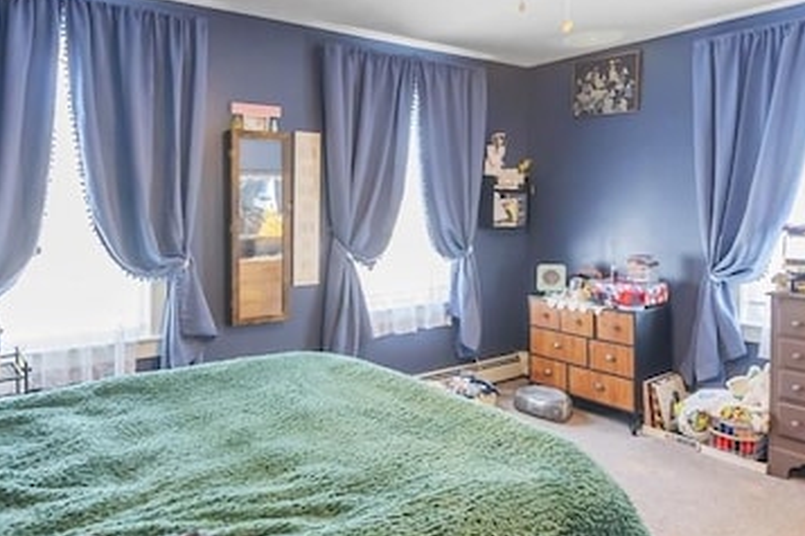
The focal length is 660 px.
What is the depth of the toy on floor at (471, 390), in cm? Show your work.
Edges: (444, 379), (496, 399)
Real size ≈ 37.2 cm
Size in pixels = √((496 − 444)² + (399 − 379)²) = 56 px
Depth = focal length × real size / size in pixels = 660 × 37.2 / 56 = 438.4 cm
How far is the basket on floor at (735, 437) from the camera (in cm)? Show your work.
Edges: (711, 432), (767, 448)
Real size ≈ 30.6 cm
Size in pixels = √((767 − 711)² + (448 − 432)²) = 58 px
Depth = focal length × real size / size in pixels = 660 × 30.6 / 58 = 348.2 cm
